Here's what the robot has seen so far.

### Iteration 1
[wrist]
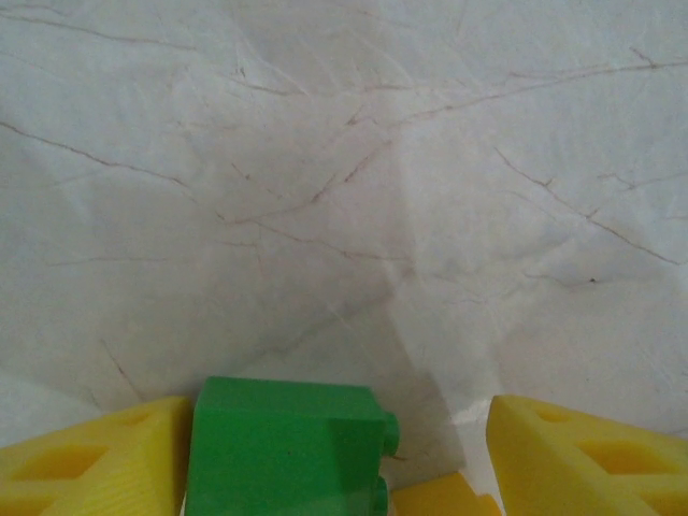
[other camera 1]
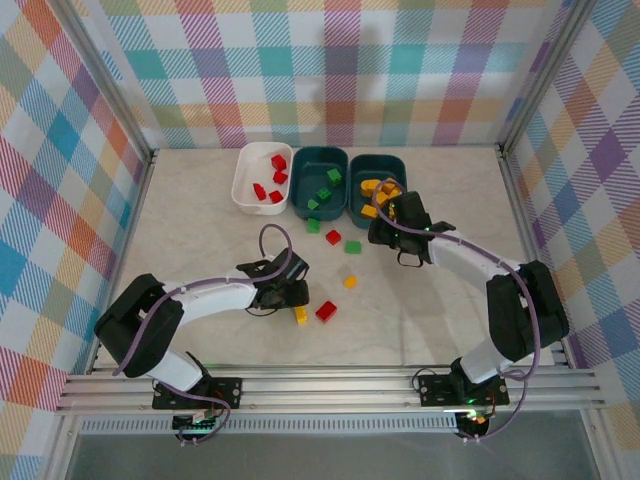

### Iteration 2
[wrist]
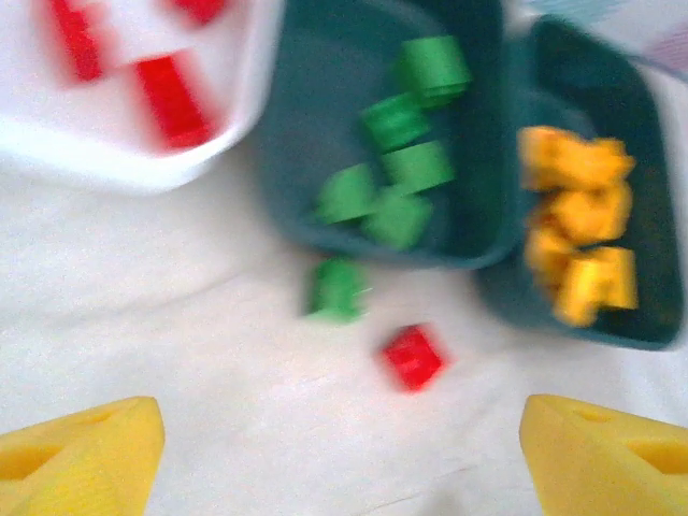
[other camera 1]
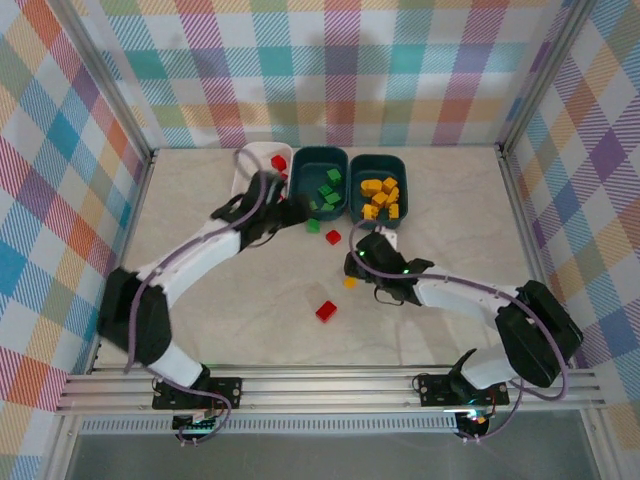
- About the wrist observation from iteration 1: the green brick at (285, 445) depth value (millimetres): 82
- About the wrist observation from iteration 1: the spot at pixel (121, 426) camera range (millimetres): 75
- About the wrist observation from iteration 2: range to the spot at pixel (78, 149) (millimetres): 228
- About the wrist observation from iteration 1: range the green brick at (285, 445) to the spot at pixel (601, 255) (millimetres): 89
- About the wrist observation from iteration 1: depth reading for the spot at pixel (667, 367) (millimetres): 115
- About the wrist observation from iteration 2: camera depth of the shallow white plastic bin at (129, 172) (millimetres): 200
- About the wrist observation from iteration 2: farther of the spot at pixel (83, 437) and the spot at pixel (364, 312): spot at pixel (364, 312)
